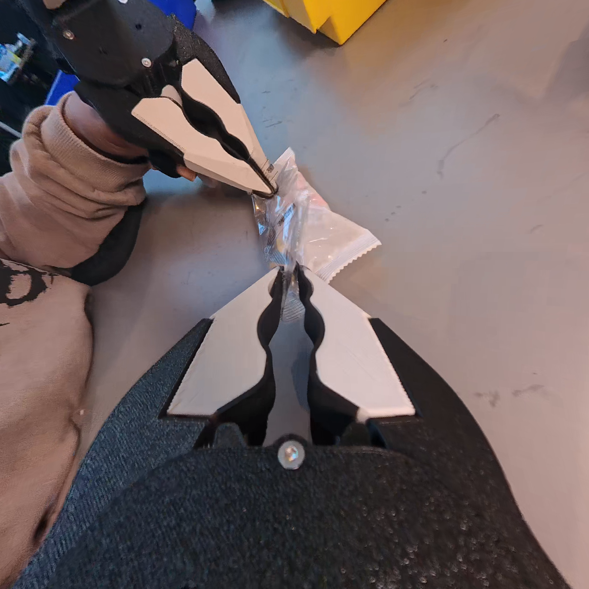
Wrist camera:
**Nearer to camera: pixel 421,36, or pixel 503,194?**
Pixel 503,194.

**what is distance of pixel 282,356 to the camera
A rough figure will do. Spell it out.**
Seven inches.

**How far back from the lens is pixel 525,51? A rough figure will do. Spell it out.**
Six inches.

